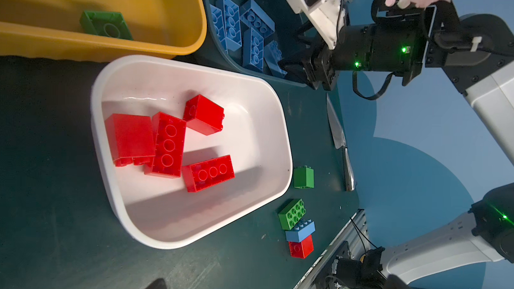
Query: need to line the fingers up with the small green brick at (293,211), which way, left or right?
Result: Right
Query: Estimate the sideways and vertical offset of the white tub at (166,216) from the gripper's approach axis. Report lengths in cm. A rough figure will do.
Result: 12 cm to the left and 7 cm down
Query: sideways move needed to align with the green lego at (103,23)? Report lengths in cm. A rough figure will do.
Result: 16 cm to the left
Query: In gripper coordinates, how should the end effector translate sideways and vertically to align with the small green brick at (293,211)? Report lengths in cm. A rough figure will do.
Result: 4 cm to the right and 18 cm down
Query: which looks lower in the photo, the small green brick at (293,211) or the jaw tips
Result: The jaw tips
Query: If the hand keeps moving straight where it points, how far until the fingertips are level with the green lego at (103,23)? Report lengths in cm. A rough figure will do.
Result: 18 cm
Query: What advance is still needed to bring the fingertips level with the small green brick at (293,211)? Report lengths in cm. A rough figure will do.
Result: 27 cm
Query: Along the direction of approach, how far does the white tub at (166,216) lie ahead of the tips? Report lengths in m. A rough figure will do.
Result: 0.13 m
